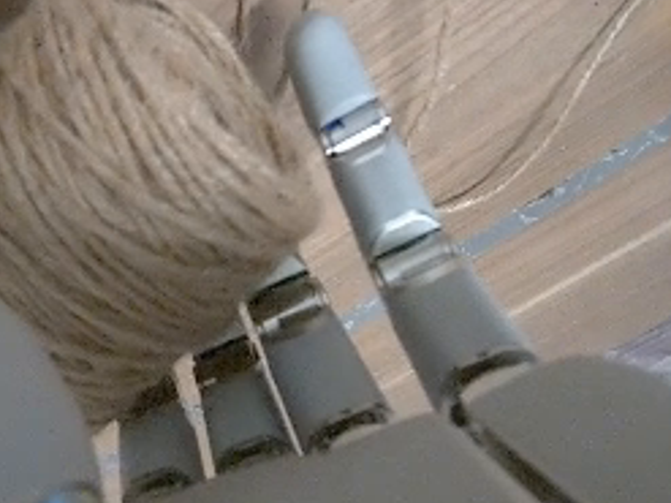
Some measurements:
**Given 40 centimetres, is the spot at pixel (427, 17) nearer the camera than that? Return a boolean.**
true

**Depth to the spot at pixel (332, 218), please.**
23.6 centimetres

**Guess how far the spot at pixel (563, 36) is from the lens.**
23.1 centimetres

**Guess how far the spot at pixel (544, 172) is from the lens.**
29.1 centimetres

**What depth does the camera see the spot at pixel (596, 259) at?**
39.2 centimetres

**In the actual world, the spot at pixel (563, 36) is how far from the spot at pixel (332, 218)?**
8.6 centimetres

